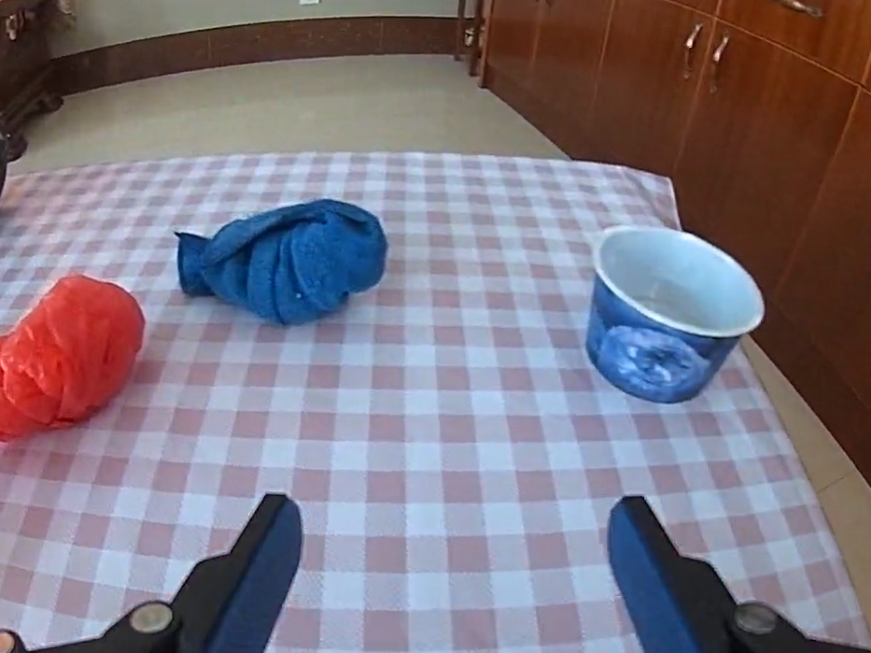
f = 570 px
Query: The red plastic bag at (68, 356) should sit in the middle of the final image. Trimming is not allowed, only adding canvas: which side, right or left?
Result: left
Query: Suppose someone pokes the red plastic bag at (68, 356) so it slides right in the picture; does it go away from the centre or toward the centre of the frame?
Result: toward the centre
